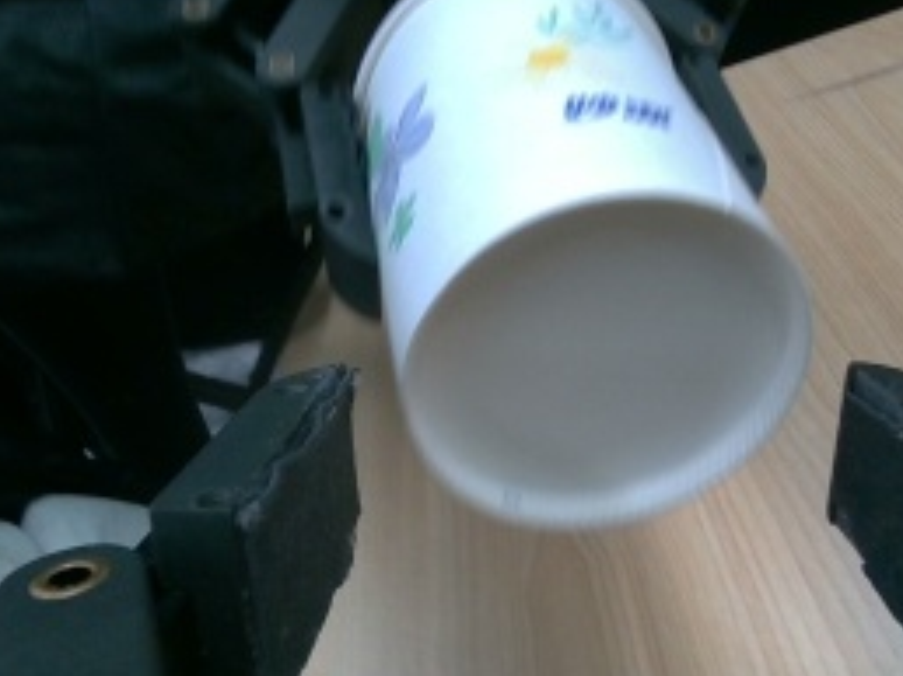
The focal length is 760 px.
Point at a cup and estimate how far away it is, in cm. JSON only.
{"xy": [593, 295], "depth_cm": 9.3}
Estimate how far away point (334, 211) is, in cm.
13.2
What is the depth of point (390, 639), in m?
0.259
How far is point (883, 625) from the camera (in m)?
0.214
